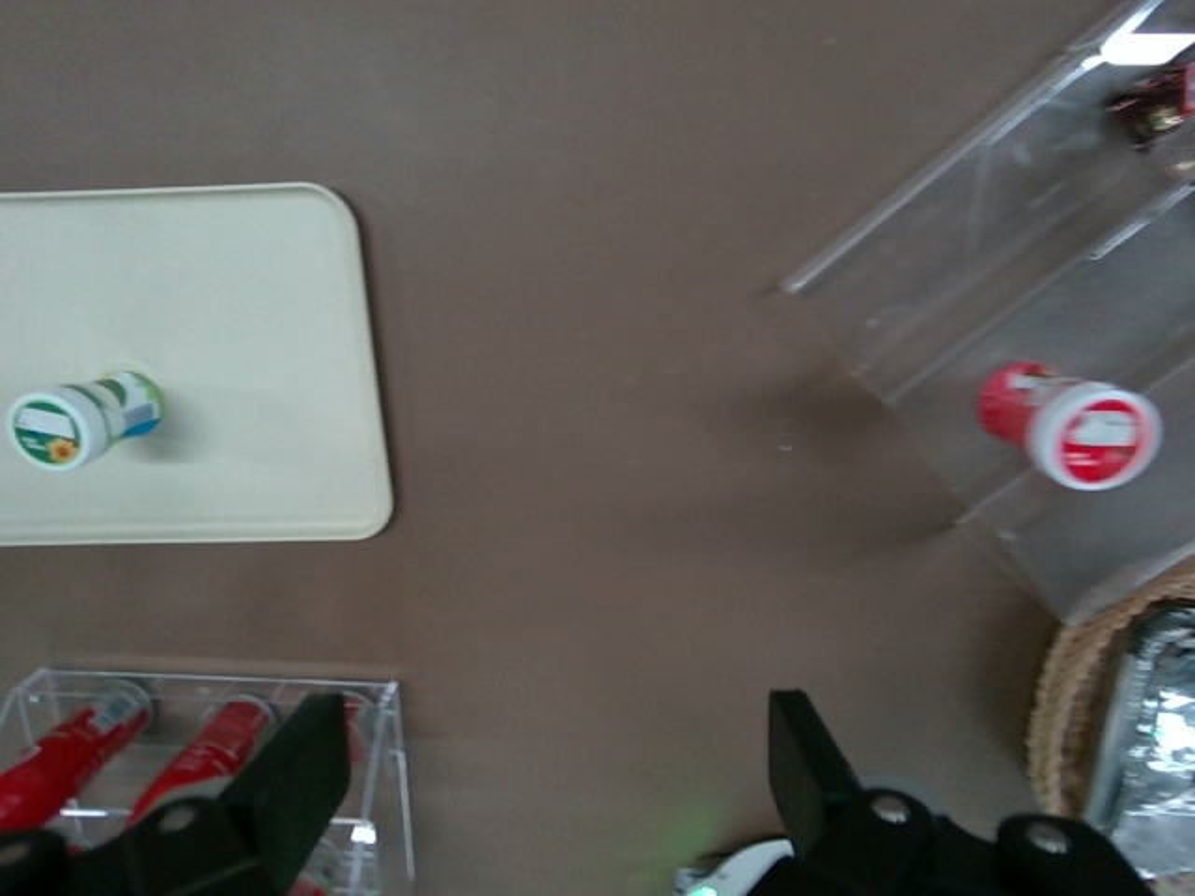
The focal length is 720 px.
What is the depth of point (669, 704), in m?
0.621
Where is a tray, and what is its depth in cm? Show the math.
Location: (224, 301)
Opposite edges: (191, 187), (197, 541)
Apparent span = sqrt((197 - 191)**2 + (541 - 187)**2) = 354 px
Physical span ~ 27.4 cm
Distance = focal length * physical span / apparent span = 720 * 27.4 / 354 = 55.7 cm
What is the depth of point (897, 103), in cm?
47.1
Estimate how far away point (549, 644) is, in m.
0.605
